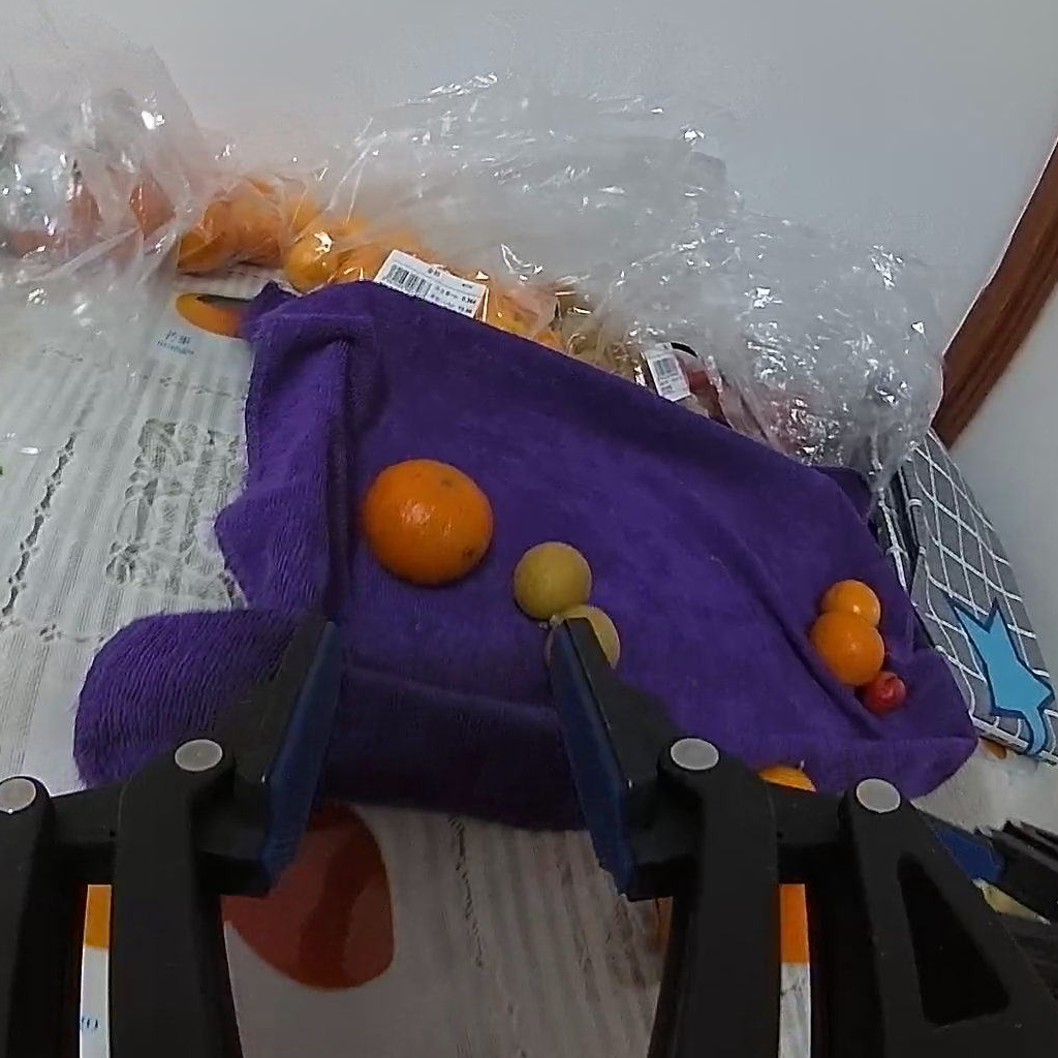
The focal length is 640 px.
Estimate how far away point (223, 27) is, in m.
0.311
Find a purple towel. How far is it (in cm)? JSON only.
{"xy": [711, 540], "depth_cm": 30.1}
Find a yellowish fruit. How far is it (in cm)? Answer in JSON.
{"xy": [550, 578], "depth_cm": 20.3}
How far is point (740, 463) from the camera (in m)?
0.345
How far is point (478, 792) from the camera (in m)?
0.147
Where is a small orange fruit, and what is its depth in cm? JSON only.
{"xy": [430, 522], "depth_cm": 19.0}
